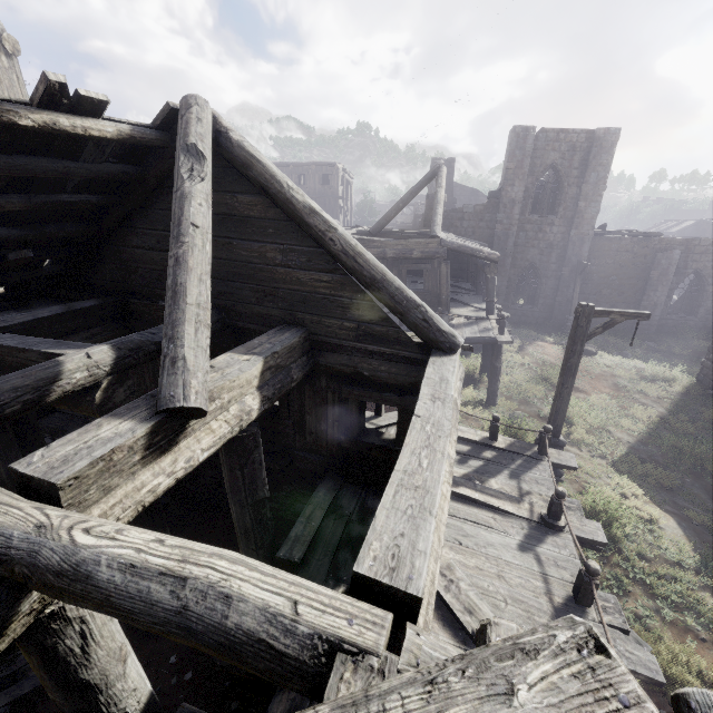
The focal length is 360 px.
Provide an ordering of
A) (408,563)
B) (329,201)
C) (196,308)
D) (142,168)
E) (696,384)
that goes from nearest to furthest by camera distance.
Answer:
(408,563)
(196,308)
(142,168)
(696,384)
(329,201)

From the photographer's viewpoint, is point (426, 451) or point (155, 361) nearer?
point (426, 451)

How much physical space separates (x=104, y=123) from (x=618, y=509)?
1169cm

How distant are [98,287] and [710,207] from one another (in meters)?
106

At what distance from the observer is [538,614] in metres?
4.91

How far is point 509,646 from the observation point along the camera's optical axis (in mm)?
1316

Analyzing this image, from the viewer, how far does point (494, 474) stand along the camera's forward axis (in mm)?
7895

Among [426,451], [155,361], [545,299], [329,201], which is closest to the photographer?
[426,451]

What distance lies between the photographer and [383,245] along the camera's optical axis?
15281 millimetres

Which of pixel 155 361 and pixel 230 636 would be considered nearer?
pixel 230 636

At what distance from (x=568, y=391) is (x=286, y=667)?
370 inches

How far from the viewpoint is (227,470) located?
4.75m

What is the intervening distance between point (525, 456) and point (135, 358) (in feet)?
26.9

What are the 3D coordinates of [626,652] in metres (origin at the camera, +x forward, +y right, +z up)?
(4.60, 3.49, -3.82)

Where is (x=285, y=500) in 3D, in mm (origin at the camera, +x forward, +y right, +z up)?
(8281, -1643, -3351)

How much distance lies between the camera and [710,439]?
1257cm

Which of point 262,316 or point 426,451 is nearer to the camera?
point 426,451

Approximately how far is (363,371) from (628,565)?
6726 mm

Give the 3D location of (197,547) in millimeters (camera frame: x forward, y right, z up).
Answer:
(1906, -849, -1022)

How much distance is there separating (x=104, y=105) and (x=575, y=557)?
31.0ft

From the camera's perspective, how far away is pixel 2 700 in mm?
4898

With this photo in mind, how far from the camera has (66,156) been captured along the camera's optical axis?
4.81 metres

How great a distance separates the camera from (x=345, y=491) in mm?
6930
